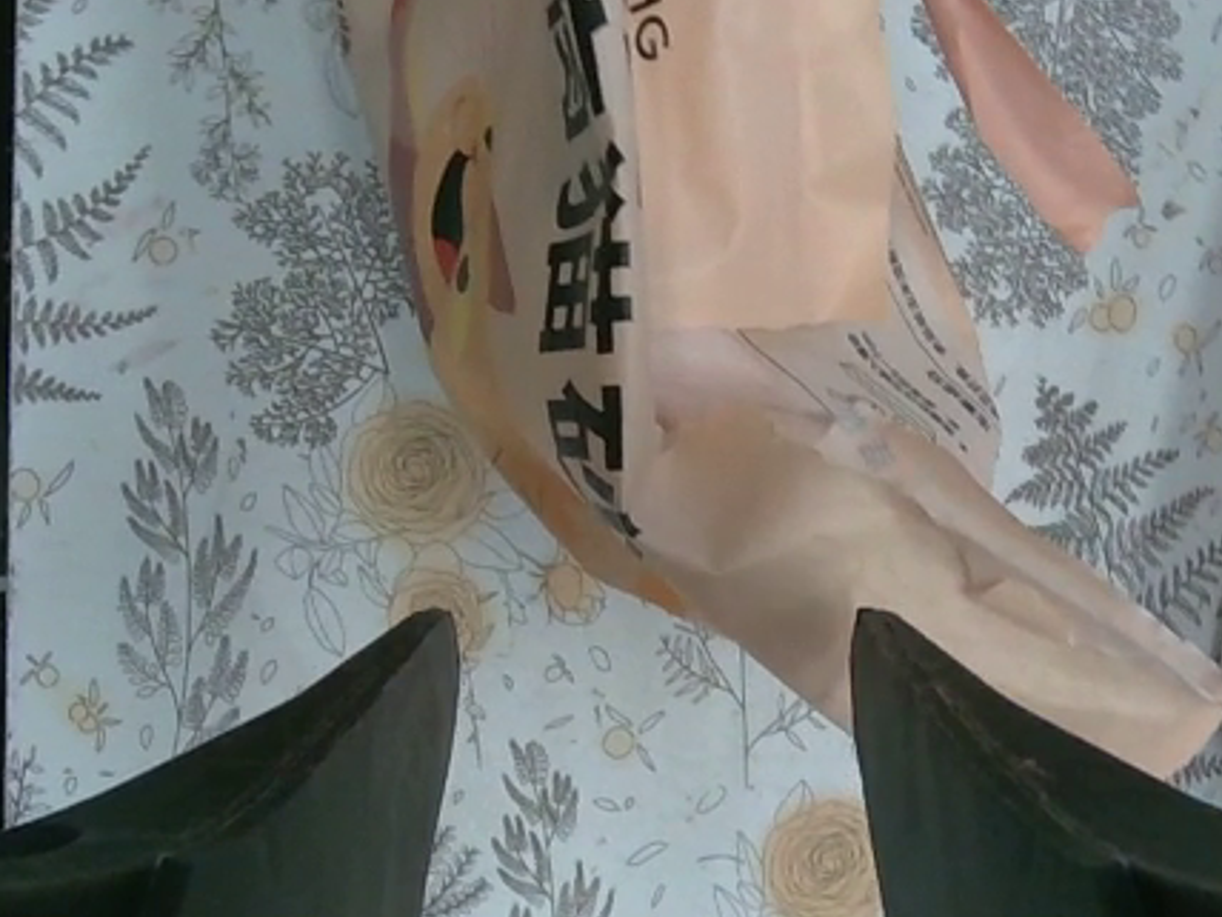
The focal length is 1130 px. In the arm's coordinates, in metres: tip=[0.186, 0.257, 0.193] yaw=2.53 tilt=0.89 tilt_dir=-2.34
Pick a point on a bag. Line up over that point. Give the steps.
Bag: pixel (698, 324)
Spot straight below the gripper: (543, 557)
Error right in the image ≈ 0.014 m
Error up in the image ≈ 0.048 m
Image right, in the arm's axes = (cos(yaw), sin(yaw)) = (cos(2.53), sin(2.53)) = (-0.819, 0.574)
Image up, in the arm's axes = (-sin(yaw), cos(yaw)) = (-0.574, -0.819)
Move = error right × image right + error up × image up = 0.014 × (-0.819, 0.574) + 0.048 × (-0.574, -0.819) = (-0.039, -0.031) m
Target = tip + move = (0.186, 0.257) + (-0.039, -0.031) = (0.147, 0.226) m
Length of the move = √((-0.039)² + (-0.031)²) = 0.050 m
Lined up to begin with (within 0.02 m)? 0.050 ≥ 0.02, so no
